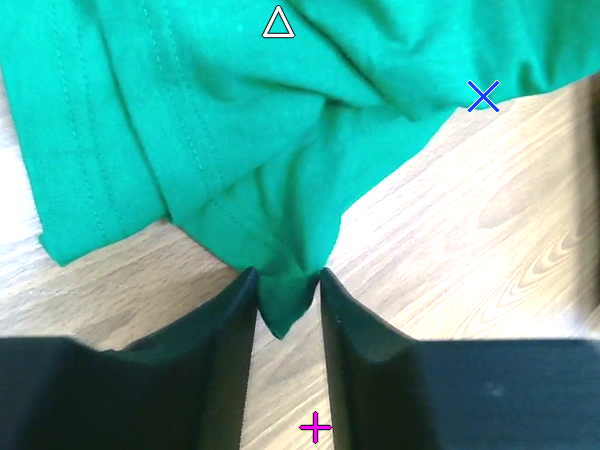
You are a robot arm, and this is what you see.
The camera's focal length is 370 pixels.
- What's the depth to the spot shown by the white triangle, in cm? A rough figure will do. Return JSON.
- {"estimate_cm": 13}
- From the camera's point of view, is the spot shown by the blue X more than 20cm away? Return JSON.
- {"estimate": false}
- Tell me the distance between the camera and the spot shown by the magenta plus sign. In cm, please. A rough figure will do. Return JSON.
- {"estimate_cm": 19}
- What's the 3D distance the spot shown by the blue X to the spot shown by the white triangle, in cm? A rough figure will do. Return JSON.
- {"estimate_cm": 9}
